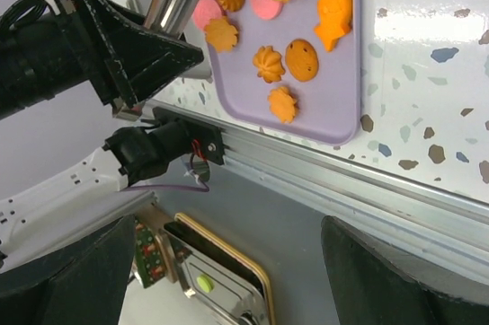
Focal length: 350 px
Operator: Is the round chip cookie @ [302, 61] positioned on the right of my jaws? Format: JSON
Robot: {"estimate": true}
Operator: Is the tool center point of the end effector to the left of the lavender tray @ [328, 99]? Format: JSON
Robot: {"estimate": true}
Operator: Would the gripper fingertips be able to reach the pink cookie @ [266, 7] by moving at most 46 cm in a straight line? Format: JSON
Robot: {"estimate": true}
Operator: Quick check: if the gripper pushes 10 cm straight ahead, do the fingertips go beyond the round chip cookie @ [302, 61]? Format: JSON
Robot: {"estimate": false}
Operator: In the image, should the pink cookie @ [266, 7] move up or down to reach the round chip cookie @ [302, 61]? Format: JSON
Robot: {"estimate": "down"}
